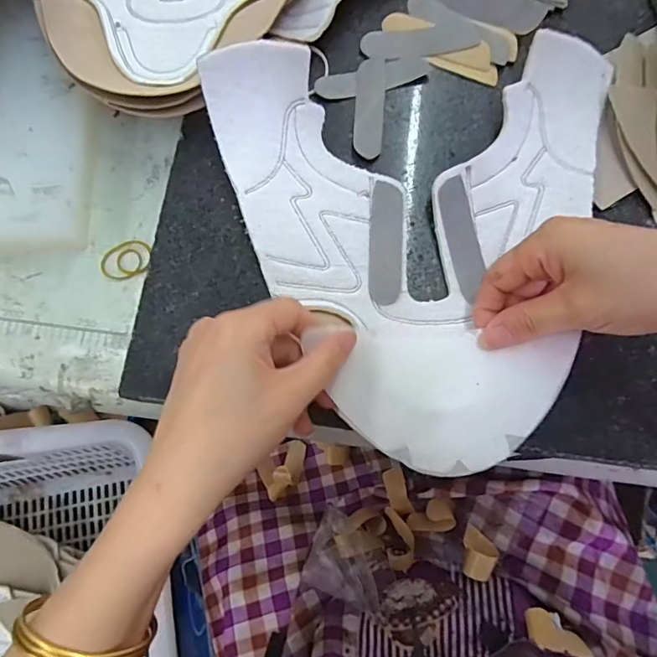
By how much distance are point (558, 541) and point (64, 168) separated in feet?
1.464

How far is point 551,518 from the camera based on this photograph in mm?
372

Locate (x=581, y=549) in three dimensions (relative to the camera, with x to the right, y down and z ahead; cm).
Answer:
(19.7, 17.2, 37.4)

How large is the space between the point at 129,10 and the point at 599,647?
563mm

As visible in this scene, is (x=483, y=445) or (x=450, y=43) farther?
(x=450, y=43)

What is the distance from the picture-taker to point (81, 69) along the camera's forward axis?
317mm

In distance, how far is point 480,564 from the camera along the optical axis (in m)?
0.373

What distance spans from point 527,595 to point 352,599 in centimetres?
13.4

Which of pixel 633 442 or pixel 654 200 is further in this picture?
pixel 654 200

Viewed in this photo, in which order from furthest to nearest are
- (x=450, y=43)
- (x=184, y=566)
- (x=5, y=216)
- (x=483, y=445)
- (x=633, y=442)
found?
(x=184, y=566), (x=450, y=43), (x=5, y=216), (x=633, y=442), (x=483, y=445)

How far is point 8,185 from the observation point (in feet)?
1.020

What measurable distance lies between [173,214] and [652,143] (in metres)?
0.314

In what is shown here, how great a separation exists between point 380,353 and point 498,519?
219 mm

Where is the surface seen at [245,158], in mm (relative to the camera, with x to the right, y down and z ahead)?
(-54, -110, 312)

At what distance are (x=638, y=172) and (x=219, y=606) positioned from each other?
0.487 meters

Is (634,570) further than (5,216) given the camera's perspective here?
Yes

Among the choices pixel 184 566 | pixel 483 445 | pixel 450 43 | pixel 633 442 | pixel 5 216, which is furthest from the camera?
pixel 184 566

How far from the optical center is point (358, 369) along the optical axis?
26.3 cm

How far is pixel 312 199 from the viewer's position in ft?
1.037

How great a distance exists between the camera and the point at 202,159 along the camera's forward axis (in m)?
0.327

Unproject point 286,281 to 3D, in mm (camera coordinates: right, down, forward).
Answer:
(-26, -30, 301)

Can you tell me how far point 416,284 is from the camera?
30.5cm

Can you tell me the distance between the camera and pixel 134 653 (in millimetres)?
227
